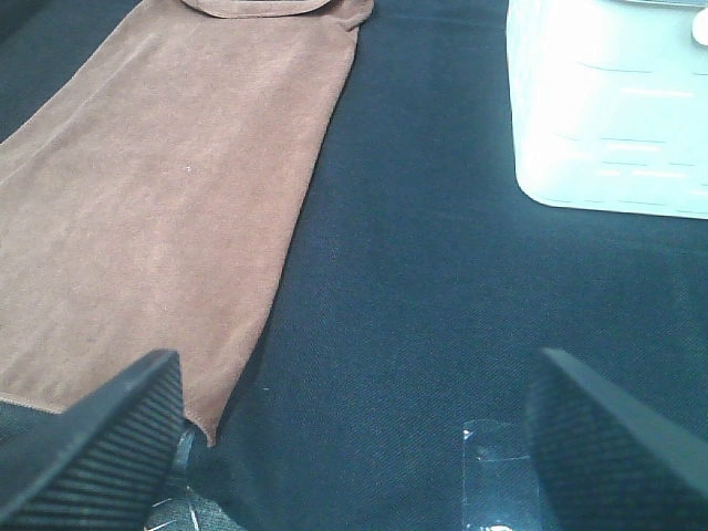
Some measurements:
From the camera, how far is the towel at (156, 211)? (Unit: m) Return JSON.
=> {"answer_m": 0.471}
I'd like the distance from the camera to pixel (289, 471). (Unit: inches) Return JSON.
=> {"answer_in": 13.4}
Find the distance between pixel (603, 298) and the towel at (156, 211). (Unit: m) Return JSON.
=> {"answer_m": 0.364}
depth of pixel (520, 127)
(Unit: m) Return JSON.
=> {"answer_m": 0.489}
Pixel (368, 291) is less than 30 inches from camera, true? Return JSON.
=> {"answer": true}
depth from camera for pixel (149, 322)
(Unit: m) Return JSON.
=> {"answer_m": 0.405}
